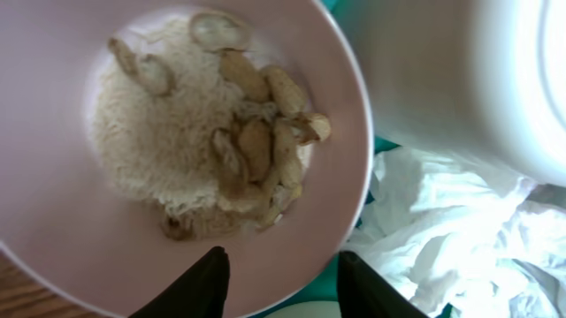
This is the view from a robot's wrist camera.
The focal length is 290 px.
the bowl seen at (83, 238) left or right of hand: left
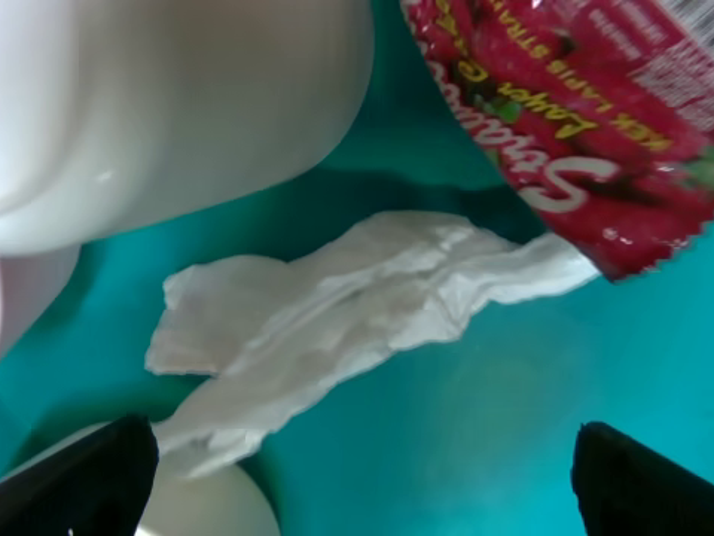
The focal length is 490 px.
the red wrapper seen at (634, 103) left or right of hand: right
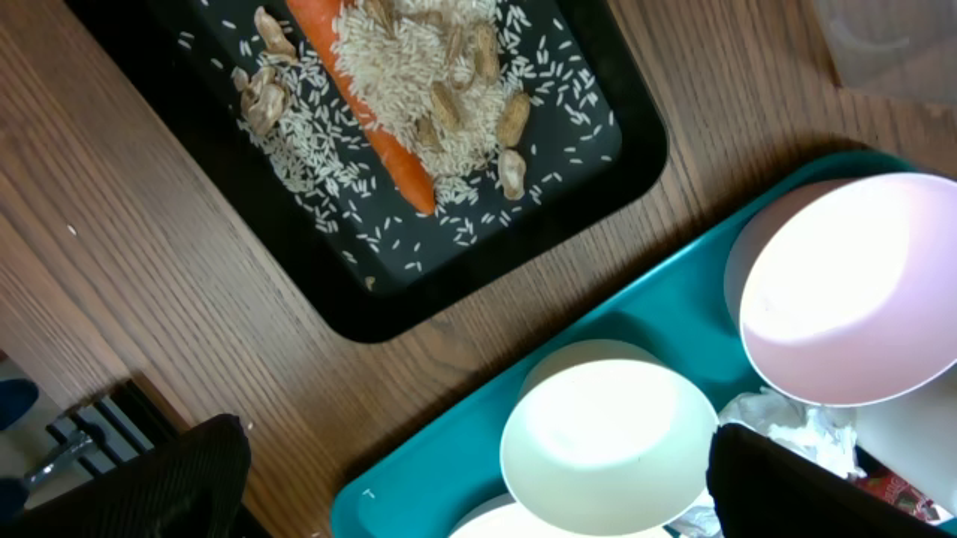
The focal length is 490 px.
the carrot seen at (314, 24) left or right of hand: left
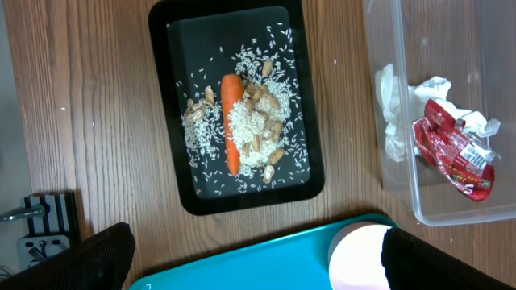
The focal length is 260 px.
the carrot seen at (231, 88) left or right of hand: left
